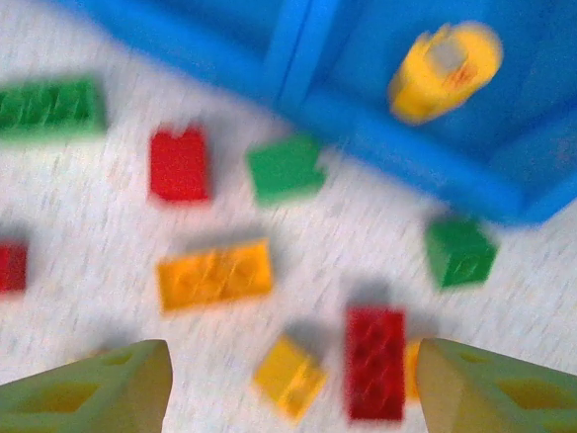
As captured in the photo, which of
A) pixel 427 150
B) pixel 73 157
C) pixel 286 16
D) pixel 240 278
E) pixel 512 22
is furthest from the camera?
pixel 512 22

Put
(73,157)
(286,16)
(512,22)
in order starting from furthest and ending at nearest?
(512,22) > (73,157) > (286,16)

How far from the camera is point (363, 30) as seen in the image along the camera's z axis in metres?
0.267

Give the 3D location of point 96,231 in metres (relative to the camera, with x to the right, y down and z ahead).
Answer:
(-0.120, 0.010, 0.240)

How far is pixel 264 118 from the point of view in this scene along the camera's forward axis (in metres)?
0.257

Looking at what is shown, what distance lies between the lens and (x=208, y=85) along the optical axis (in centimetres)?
25.1

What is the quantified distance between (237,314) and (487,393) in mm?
188

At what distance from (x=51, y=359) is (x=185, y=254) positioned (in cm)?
9.9

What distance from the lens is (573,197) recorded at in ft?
0.607

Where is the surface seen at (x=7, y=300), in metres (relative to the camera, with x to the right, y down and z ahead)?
(-0.169, 0.050, 0.231)

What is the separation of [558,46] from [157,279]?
0.961 feet

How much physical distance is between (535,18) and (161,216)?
29.7cm

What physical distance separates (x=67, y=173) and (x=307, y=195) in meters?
0.153

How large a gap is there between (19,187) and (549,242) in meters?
0.347

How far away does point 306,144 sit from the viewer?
224mm

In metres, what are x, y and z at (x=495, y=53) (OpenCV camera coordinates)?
(0.127, -0.100, 0.235)

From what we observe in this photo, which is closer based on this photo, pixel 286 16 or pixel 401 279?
pixel 286 16

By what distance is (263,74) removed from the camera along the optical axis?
0.200 meters

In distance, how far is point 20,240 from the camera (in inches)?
9.30

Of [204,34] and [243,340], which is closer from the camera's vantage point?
[204,34]

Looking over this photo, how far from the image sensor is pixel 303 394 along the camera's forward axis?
0.677 ft

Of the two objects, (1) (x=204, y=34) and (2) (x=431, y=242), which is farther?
(2) (x=431, y=242)

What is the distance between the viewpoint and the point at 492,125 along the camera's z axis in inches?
10.35
